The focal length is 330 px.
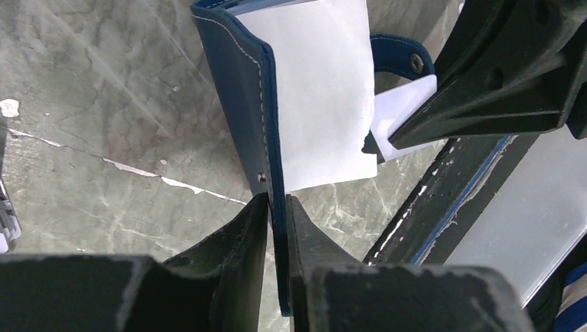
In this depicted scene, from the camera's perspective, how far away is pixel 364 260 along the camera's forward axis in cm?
29.0

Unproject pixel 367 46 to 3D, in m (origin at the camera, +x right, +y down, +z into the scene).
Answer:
(0.032, -0.052, 0.141)

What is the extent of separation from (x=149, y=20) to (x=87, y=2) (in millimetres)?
21

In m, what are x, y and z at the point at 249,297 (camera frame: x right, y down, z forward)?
(-0.012, 0.037, 0.092)

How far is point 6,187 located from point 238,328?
0.401 ft

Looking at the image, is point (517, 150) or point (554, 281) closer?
point (517, 150)

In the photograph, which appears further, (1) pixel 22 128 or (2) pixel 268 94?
(1) pixel 22 128

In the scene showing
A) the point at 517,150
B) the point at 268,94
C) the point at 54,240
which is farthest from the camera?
the point at 517,150

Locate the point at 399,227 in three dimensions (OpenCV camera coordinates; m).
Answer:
(0.092, 0.053, 0.287)

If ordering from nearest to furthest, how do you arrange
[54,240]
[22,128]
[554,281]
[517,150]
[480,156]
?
[22,128], [54,240], [480,156], [517,150], [554,281]

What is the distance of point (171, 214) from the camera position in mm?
175

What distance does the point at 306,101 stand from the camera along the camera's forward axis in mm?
153

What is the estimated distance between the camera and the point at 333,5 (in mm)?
134

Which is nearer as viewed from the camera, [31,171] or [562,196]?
[31,171]

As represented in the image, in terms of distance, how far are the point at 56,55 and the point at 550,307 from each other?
112.4 centimetres

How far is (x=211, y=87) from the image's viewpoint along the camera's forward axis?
0.154 m

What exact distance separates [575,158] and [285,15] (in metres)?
0.456

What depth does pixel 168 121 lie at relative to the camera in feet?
0.496

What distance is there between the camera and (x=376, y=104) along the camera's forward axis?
162 mm

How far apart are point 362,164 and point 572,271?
41.45 inches

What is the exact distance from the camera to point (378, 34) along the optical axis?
0.581 feet

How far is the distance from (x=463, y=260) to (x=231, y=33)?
38.3 centimetres

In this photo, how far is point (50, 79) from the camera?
123 mm
